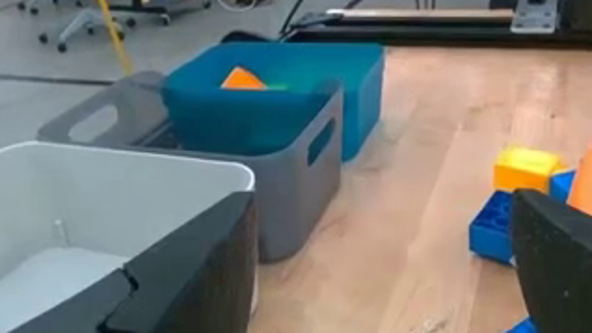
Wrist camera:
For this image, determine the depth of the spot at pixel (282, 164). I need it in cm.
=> 36.0 cm
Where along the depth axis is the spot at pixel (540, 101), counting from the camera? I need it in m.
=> 0.567 m
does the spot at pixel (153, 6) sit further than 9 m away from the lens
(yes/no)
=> no
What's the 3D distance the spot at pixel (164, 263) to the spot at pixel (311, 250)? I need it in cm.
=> 33.4 cm
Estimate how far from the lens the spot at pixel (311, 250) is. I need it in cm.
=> 40.8 cm
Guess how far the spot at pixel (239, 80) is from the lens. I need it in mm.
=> 589 mm
